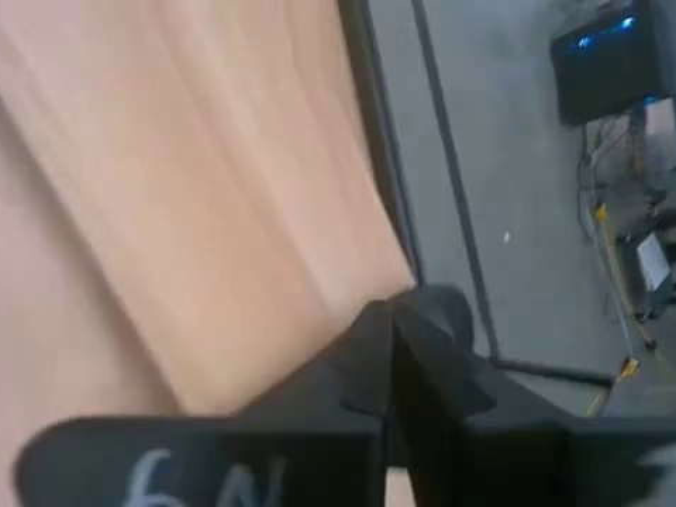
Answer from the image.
distance from point (173, 114) to point (330, 211) (mm): 120
Euclidean point (13, 97)–point (552, 147) (mm): 2239
camera-to-point (341, 192) distance (mm): 337
camera depth of point (330, 211) (mm): 329
